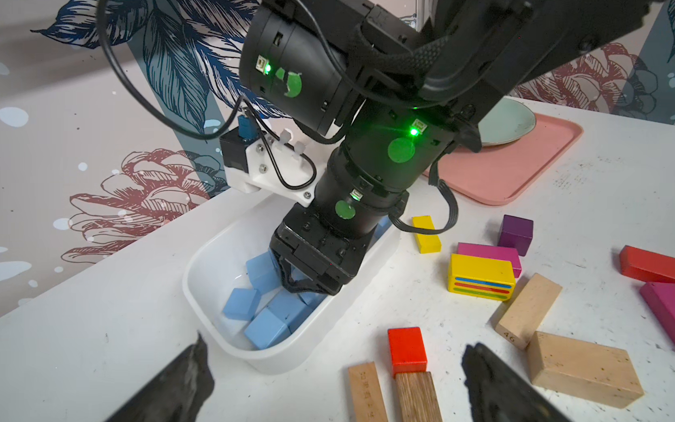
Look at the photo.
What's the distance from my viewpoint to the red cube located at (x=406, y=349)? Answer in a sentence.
Measured from the camera, the red cube located at (x=406, y=349) is 23.9 cm away.
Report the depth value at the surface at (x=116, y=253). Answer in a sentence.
From the viewpoint of this photo, the surface at (x=116, y=253) is 42.1 cm away.
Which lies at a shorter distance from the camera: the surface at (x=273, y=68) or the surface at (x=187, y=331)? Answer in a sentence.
Of the surface at (x=273, y=68) and the surface at (x=187, y=331), the lower depth value goes to the surface at (x=273, y=68).
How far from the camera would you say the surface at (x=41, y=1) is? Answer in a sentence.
Seen from the camera, the surface at (x=41, y=1) lies at a depth of 30.2 cm.
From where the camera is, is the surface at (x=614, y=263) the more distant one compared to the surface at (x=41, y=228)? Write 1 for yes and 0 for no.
0
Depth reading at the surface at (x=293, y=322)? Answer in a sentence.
Along the camera's viewing axis, the surface at (x=293, y=322) is 28.5 cm out.
